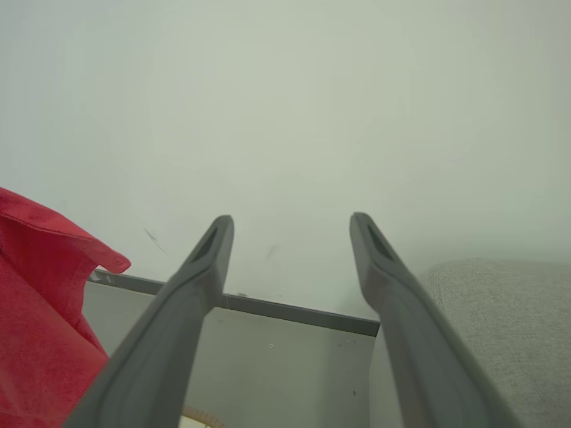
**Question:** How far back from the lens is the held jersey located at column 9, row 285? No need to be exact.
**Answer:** The held jersey located at column 9, row 285 has a depth from the camera of 0.22 m.

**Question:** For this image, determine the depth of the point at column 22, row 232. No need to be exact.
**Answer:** The depth of the point at column 22, row 232 is 0.23 m.

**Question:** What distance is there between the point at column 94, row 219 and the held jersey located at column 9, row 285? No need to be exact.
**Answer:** distance from the point at column 94, row 219 to the held jersey located at column 9, row 285 is roughly 0.42 m

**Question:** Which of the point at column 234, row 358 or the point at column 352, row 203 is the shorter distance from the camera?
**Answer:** Out of the point at column 234, row 358 and the point at column 352, row 203, closest to the camera is the point at column 352, row 203.

